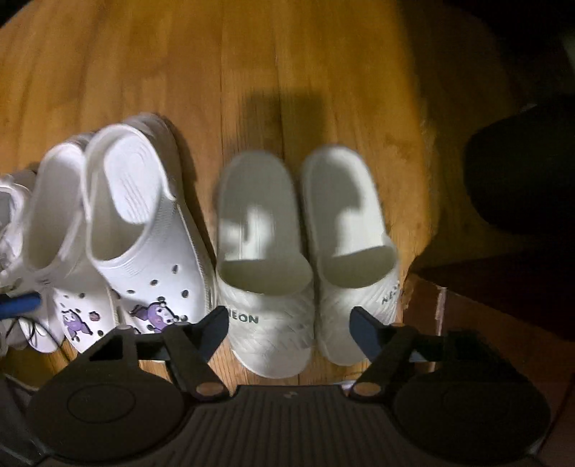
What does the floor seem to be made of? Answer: Wood
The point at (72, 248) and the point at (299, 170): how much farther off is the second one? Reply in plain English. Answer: Along the depth axis, the point at (299, 170) lies beyond the point at (72, 248) by 4.1 in.
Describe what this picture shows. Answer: Several white slippers, some with purple cartoon prints, sit in a row on a brown wooden floor, with a black gripper at the bottom of the view.
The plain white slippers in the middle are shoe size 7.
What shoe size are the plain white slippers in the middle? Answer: Size 7
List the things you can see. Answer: White slippers, wooden floor, black gripper, dark objects
